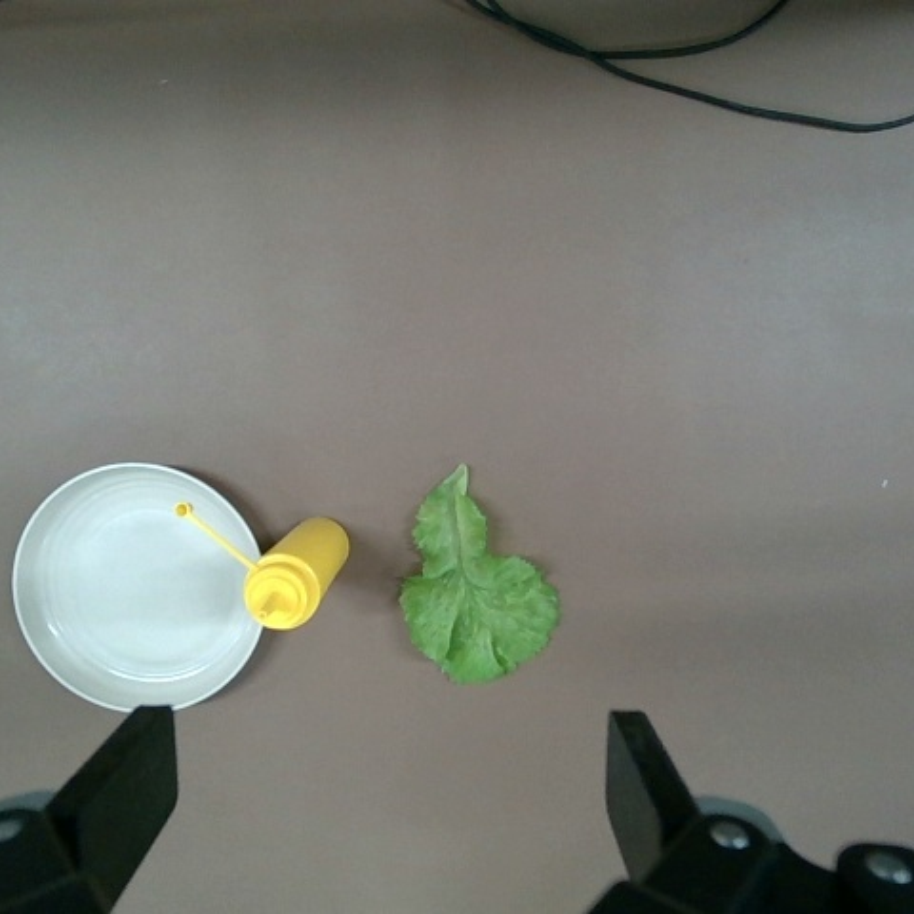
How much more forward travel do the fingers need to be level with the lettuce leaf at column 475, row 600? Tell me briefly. About 40.3 centimetres along the axis.
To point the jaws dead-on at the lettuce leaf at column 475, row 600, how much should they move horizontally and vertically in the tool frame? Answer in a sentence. The gripper should go 3.7 centimetres to the right and 9.7 centimetres down.
